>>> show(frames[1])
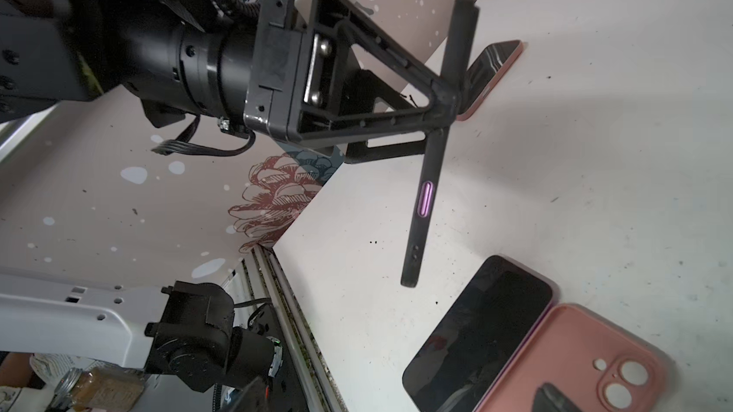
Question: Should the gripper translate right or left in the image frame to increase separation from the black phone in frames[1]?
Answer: Left

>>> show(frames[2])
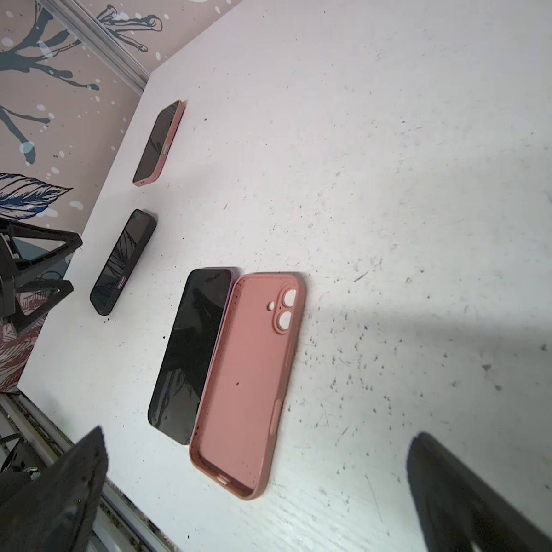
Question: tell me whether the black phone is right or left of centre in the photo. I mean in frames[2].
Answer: Left

